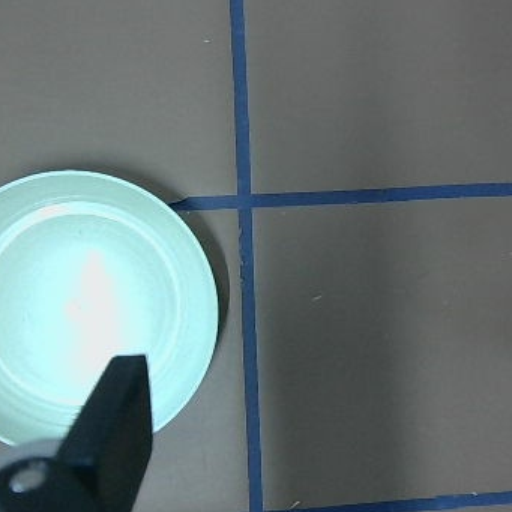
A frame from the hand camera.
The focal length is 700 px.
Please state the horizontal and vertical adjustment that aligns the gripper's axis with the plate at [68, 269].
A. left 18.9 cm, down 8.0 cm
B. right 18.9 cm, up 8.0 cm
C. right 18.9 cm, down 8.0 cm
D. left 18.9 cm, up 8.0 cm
A. left 18.9 cm, down 8.0 cm
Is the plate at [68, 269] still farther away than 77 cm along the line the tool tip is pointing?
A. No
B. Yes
A. No
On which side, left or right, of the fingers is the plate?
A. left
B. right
A. left
